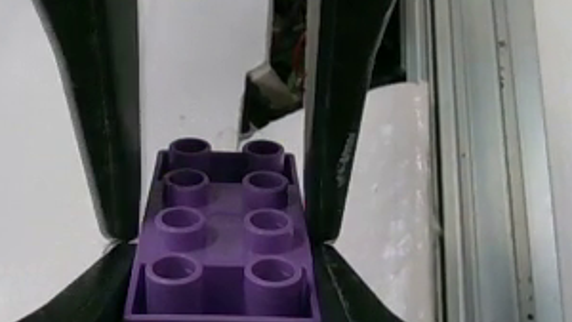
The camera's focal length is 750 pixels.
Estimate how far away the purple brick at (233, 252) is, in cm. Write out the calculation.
Physical span ≈ 3.0 cm
Edges: (138, 252), (309, 252)
Span in the image = 309 - 138 = 171 px
Depth = focal length × physical span / span in the image = 750 × 3.0 / 171 = 13.2 cm
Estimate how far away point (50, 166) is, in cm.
67.1
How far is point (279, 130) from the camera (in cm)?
52.5
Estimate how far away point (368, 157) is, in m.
0.470
